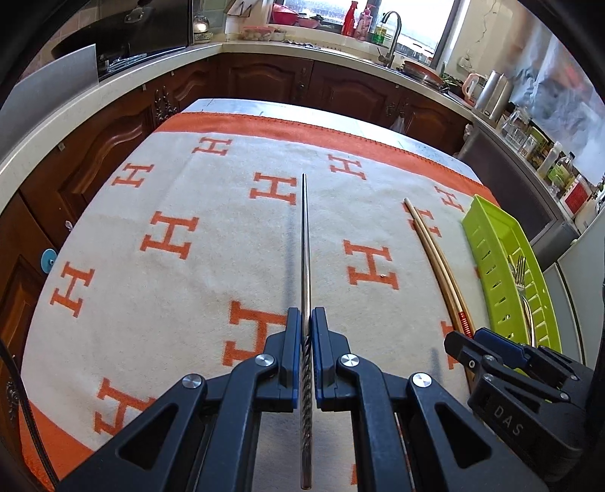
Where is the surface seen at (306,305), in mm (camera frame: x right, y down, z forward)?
(3, 29, 134)

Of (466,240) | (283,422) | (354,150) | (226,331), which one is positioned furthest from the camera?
(354,150)

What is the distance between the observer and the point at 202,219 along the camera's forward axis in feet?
0.619

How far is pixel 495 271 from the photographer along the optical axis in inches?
7.46

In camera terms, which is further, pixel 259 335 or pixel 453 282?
pixel 453 282

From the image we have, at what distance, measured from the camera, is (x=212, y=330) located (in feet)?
0.457

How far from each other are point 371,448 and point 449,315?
0.183m

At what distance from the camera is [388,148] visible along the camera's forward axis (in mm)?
347

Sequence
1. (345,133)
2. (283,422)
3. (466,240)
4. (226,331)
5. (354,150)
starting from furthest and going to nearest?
(345,133) > (354,150) > (466,240) > (226,331) > (283,422)

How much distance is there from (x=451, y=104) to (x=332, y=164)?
2.924 feet

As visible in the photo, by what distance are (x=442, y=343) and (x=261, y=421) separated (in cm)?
15.5

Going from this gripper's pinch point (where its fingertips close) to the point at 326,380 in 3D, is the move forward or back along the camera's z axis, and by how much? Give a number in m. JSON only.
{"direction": "back", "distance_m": 0.058}

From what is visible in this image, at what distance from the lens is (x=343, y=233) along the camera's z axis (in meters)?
0.209

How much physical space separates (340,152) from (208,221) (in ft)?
0.693

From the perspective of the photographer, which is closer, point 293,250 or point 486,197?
point 293,250

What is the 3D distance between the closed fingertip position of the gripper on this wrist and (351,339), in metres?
0.049

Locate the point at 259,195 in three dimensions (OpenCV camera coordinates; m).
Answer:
(-0.041, -0.059, 0.218)

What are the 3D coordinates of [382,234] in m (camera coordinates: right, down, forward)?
(0.081, -0.022, 0.220)

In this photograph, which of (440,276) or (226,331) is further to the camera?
(440,276)

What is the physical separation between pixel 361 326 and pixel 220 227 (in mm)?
138

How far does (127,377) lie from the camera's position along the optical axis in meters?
0.105

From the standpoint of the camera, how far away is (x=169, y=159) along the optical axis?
0.231 meters

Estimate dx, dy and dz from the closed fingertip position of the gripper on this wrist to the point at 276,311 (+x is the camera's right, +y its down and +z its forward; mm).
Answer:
(-17, 3, 25)

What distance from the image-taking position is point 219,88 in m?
0.695

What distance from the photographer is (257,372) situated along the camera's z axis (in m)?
0.072

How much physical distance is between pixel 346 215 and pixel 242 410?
0.199m

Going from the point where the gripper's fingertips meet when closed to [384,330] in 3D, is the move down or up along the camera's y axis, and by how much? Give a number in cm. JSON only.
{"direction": "down", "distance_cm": 2.1}
